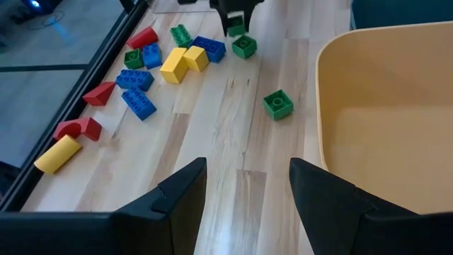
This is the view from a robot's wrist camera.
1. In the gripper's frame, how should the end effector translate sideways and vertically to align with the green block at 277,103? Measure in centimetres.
Right by 6.0 cm, down by 2.2 cm.
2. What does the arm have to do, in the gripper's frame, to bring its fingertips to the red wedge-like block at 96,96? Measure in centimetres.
Left by 24.9 cm, down by 2.9 cm, forward by 30.8 cm.
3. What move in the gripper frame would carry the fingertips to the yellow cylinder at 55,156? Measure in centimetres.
Left by 28.0 cm, down by 10.5 cm, forward by 21.9 cm.
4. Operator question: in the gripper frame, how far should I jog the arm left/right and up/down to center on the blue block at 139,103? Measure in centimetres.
Left by 16.0 cm, down by 3.3 cm.
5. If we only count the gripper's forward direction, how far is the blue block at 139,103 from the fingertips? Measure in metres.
0.276 m.
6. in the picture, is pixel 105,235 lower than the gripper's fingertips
Yes.
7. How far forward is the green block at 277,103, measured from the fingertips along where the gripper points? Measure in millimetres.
226 mm.
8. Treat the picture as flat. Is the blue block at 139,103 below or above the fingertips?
Above.
